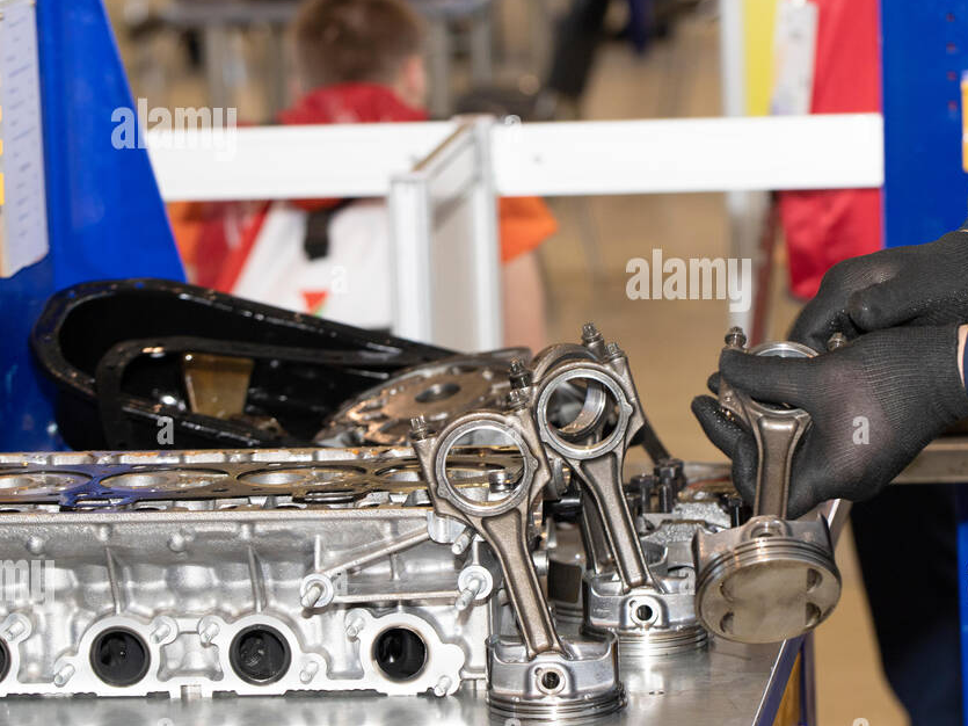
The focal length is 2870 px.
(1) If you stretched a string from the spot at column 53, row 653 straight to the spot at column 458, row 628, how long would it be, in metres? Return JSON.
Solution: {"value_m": 0.254}
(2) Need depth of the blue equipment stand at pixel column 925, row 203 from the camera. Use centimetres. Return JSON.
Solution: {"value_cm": 259.1}
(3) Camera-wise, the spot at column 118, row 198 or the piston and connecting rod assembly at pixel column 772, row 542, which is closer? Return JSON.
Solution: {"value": "piston and connecting rod assembly at pixel column 772, row 542"}
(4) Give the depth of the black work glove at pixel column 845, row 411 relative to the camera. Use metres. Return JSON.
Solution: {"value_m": 1.710}
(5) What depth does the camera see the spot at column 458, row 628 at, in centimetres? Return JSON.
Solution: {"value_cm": 174.9}
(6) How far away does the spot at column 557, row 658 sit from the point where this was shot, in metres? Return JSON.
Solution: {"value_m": 1.696}
